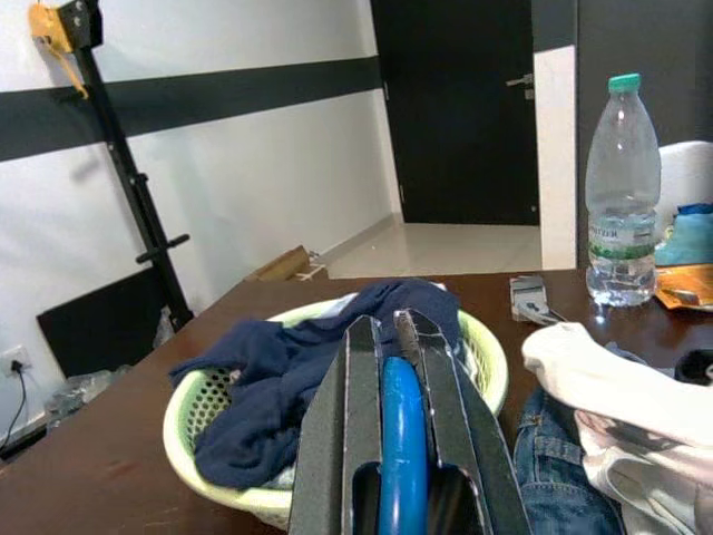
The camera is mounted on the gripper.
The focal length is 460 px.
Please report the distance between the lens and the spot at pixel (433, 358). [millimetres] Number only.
89
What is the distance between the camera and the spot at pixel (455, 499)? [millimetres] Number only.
66
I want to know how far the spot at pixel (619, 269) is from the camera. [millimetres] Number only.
519
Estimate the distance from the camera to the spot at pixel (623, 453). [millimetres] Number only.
261
